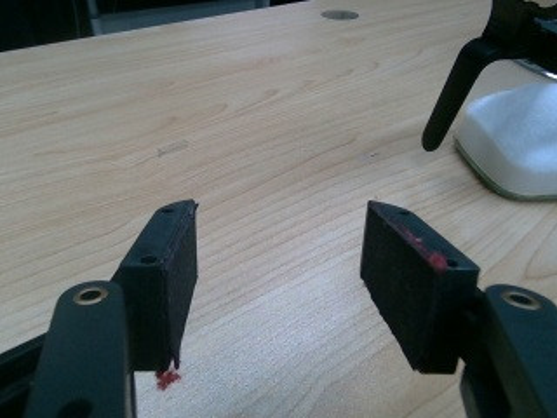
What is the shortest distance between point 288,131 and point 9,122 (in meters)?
0.205

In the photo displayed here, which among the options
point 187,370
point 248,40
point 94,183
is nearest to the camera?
point 187,370

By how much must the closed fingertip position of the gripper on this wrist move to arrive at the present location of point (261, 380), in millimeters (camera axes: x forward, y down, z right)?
(20, 53, -5)

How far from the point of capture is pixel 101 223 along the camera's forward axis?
0.188 metres

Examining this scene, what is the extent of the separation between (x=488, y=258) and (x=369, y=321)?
7.1 centimetres

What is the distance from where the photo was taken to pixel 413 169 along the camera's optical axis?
0.781 ft

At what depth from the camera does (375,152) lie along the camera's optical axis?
0.824 feet

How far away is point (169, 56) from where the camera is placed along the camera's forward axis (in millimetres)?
371

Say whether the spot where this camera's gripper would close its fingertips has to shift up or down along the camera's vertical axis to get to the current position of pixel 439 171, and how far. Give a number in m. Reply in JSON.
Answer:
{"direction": "up", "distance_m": 0.030}

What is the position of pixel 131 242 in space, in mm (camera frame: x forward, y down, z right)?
(179, 17, -72)

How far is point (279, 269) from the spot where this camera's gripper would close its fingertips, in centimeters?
6.2

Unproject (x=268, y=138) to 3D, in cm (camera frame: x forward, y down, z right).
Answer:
(25.8, -4.8, -0.7)

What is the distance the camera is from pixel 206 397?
12.8 centimetres

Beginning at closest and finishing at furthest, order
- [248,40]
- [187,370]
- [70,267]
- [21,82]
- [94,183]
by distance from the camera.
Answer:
[187,370]
[70,267]
[94,183]
[21,82]
[248,40]

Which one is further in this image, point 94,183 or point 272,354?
point 94,183

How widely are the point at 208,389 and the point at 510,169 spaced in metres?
0.186

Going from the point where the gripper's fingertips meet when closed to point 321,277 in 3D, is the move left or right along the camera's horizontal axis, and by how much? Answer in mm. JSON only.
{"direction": "right", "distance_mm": 19}

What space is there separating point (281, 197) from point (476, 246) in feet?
0.323

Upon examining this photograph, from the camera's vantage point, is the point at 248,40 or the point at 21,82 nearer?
the point at 21,82

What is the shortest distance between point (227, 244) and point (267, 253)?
0.020 metres

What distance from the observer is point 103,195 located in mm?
205

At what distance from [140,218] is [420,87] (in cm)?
26.0

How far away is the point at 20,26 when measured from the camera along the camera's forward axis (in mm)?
1183

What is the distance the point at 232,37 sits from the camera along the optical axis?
0.422 meters

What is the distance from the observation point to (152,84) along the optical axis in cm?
31.9

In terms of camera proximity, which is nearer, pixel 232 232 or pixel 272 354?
pixel 272 354

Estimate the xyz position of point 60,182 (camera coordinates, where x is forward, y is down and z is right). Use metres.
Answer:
(0.212, -0.016, -0.129)
